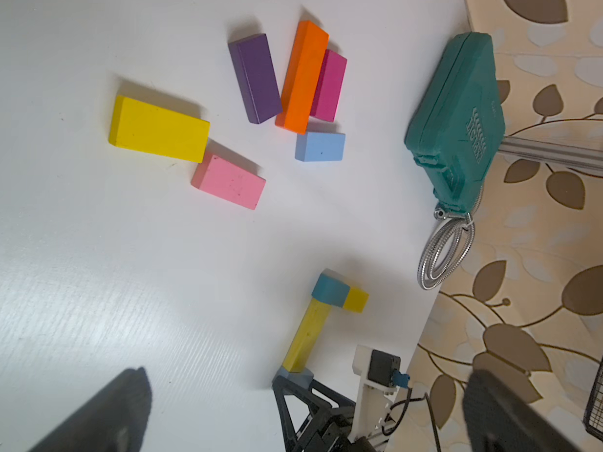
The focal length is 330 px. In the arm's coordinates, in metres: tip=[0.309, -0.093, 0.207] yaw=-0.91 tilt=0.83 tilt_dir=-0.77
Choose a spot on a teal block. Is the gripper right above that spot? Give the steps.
Teal block: at (329, 289)
Going straight down, the gripper lands at: (96, 207)
Gap right in the picture ≈ 0.222 m
Gap up in the picture ≈ -0.165 m
Picture right, in the arm's axes = (cos(yaw), sin(yaw)) = (cos(-0.91), sin(-0.91)) = (0.614, -0.790)
Picture up, in the arm's axes = (-sin(yaw), cos(yaw)) = (0.790, 0.614)
Move = gap right · picture right + gap up · picture up = 0.222 · (0.614, -0.790) + (-0.165) · (0.790, 0.614) = (0.006, -0.277) m
Goal = tip + move = (0.309, -0.093) + (0.006, -0.277) = (0.315, -0.370) m
Distance to move = √(0.006² + (-0.277)²) = 0.277 m
Lined up (within 0.02 m)? 0.277 ≥ 0.02, so no
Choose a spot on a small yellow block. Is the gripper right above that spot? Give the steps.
Small yellow block: at (355, 301)
Going straight down, the gripper lands at: (96, 207)
Gap right in the picture ≈ 0.280 m
Gap up in the picture ≈ -0.214 m
Picture right, in the arm's axes = (cos(yaw), sin(yaw)) = (cos(-0.91), sin(-0.91)) = (0.614, -0.790)
Picture up, in the arm's axes = (-sin(yaw), cos(yaw)) = (0.790, 0.614)
Move = gap right · picture right + gap up · picture up = 0.280 · (0.614, -0.790) + (-0.214) · (0.790, 0.614) = (0.003, -0.353) m
Goal = tip + move = (0.309, -0.093) + (0.003, -0.353) = (0.312, -0.446) m
Distance to move = √(0.003² + (-0.353)²) = 0.353 m
Lined up (within 0.02 m)? 0.353 ≥ 0.02, so no
